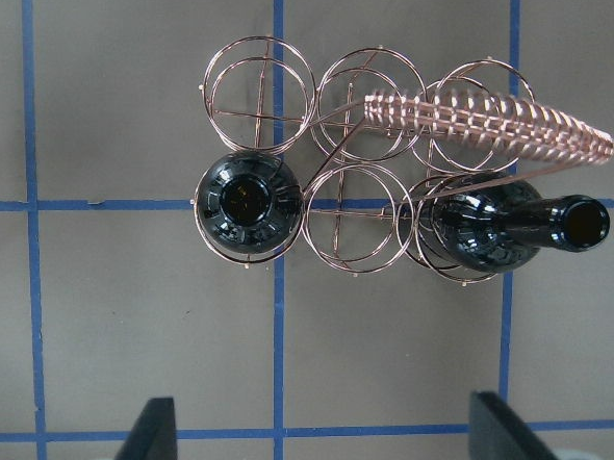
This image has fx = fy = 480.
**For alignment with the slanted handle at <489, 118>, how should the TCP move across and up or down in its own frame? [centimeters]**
5.7 right; 9.5 up

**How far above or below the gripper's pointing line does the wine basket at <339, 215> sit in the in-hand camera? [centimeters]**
3.9 up

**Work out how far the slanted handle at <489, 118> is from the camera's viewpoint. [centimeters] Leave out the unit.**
16.0

